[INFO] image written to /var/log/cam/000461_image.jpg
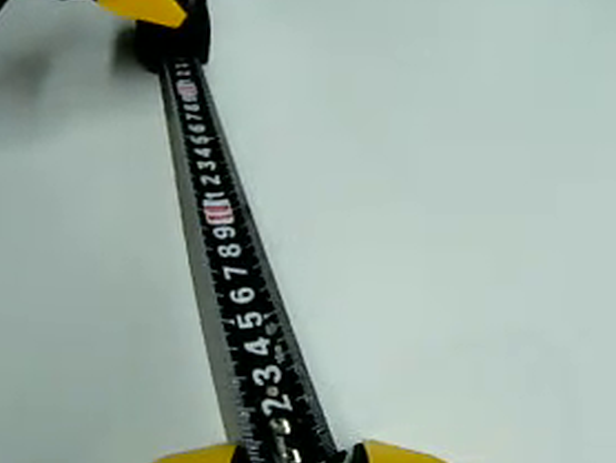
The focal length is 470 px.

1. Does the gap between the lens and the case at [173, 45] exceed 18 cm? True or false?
True
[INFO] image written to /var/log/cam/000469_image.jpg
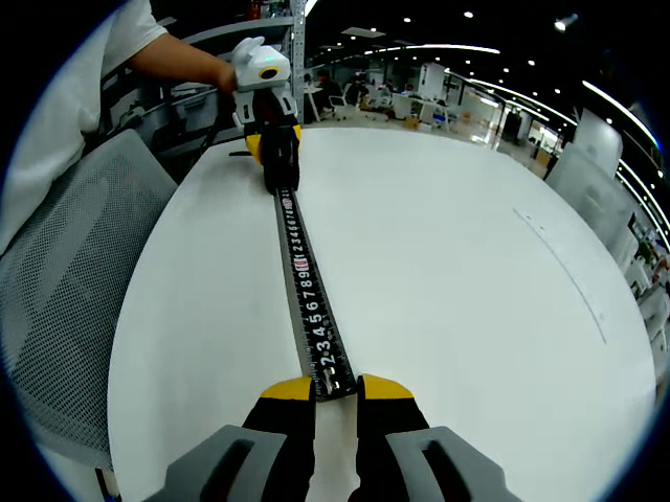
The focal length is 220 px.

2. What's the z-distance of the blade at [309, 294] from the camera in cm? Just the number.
15.9
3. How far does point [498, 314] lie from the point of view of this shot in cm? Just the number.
16.2
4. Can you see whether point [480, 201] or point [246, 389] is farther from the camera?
point [480, 201]
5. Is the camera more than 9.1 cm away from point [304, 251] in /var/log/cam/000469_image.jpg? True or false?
True
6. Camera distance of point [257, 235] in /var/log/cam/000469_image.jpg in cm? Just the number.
21.2
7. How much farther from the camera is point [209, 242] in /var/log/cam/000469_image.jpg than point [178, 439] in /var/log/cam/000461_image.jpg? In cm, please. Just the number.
7.0
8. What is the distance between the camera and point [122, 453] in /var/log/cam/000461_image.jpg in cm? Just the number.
12.7
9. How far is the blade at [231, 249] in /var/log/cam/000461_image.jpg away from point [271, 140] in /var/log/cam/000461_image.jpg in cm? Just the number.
7.4
